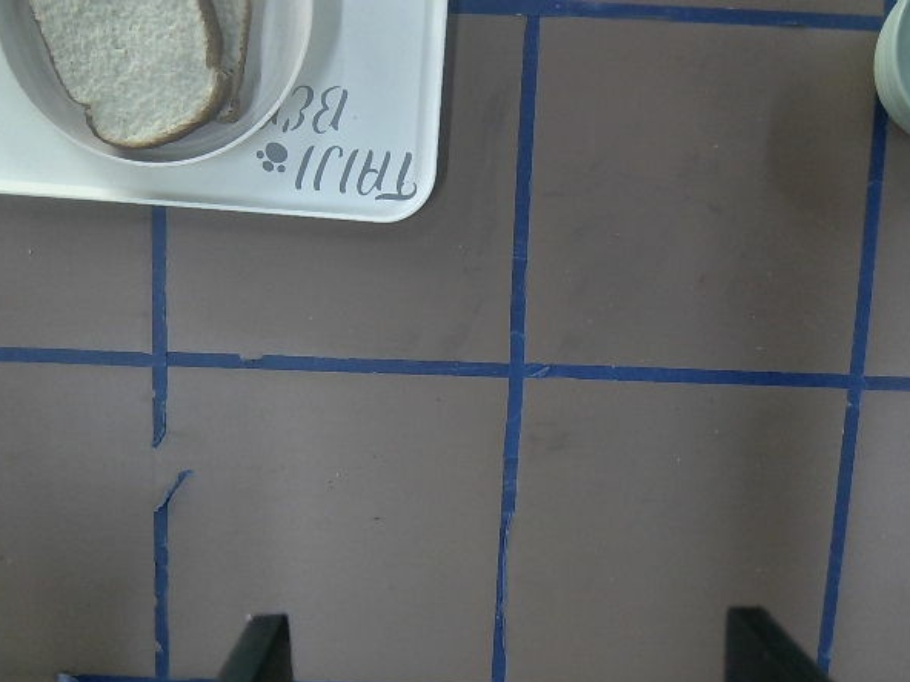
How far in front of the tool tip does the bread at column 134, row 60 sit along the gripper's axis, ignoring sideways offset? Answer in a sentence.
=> The gripper's remaining advance to be level with the bread at column 134, row 60 is 29.7 centimetres.
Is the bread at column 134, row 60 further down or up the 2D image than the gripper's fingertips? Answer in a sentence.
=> In the 2D image, the bread at column 134, row 60 appears further up.
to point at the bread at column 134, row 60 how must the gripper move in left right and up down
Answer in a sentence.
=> To face the bread at column 134, row 60 head-on, the hand should translate 20.5 centimetres left and 21.3 centimetres up.
